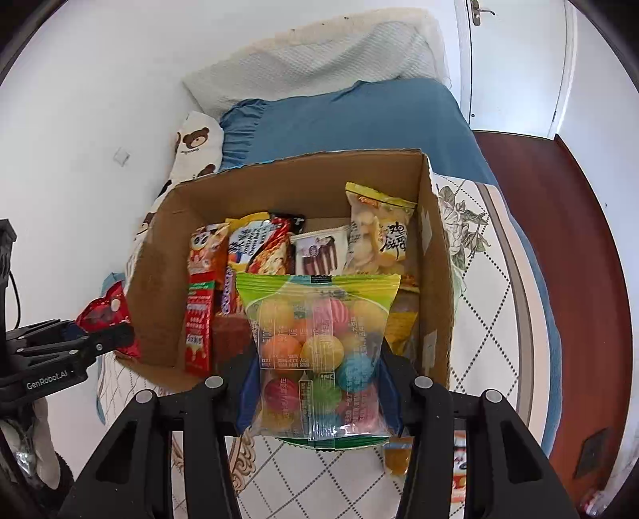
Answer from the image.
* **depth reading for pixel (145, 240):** 26.8 cm
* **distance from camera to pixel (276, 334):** 9.7 cm
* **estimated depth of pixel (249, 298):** 10.1 cm
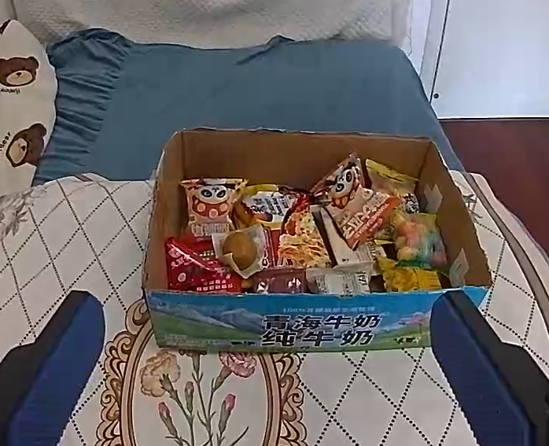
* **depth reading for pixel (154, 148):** 130.2 cm
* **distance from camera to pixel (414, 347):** 49.0 cm
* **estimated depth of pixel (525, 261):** 57.2 cm
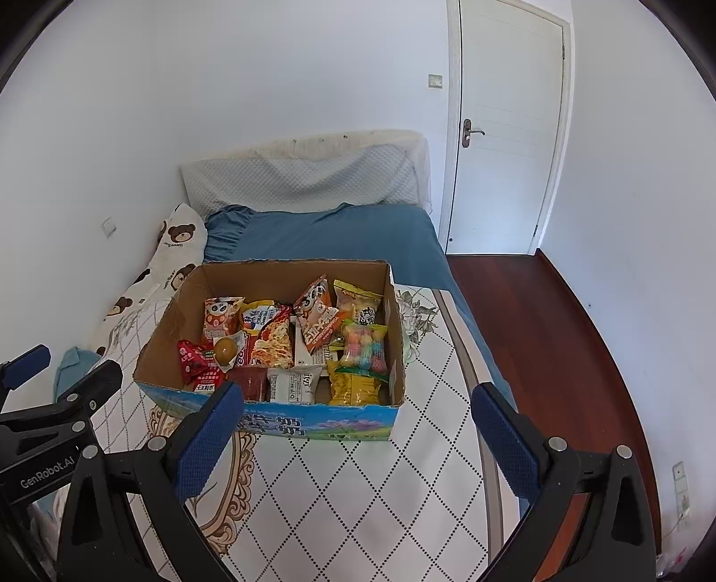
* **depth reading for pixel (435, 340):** 44.9 cm
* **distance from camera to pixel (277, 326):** 42.7 cm
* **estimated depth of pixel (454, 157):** 155.7 cm
